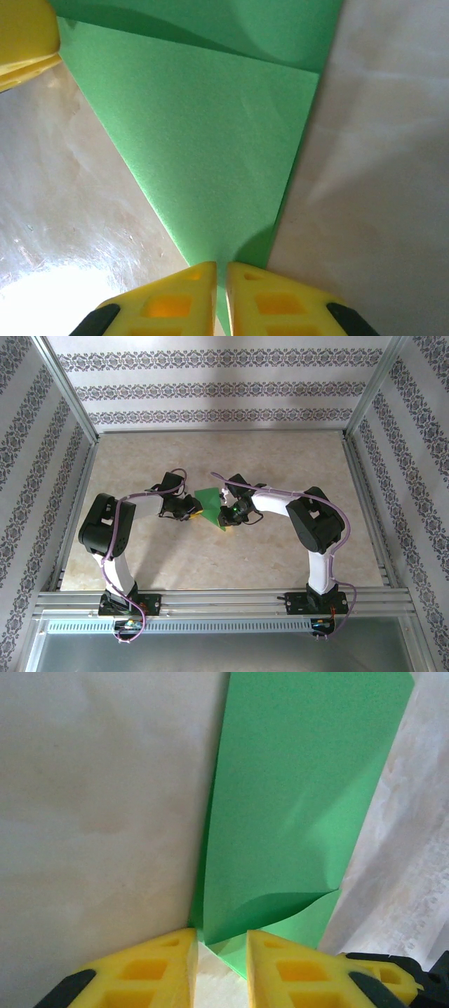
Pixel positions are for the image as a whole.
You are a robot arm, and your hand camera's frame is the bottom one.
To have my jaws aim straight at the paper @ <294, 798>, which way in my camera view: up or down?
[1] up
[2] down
[1]
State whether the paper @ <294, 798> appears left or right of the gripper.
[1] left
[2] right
[2]
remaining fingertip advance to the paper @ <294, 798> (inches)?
1 in
